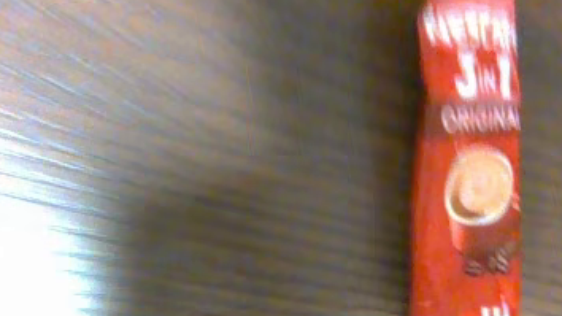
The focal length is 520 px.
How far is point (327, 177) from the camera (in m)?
0.111
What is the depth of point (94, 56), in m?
0.093
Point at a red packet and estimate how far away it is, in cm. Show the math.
Location: (465, 208)
Edges: (414, 236), (519, 239)
Apparent size = sqrt((519 - 414)**2 + (239 - 236)**2) = 105 px
Actual size ~ 2.1 cm
Distance = focal length * actual size / apparent size = 520 * 2.1 / 105 = 10.4 cm
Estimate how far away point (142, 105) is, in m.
0.097
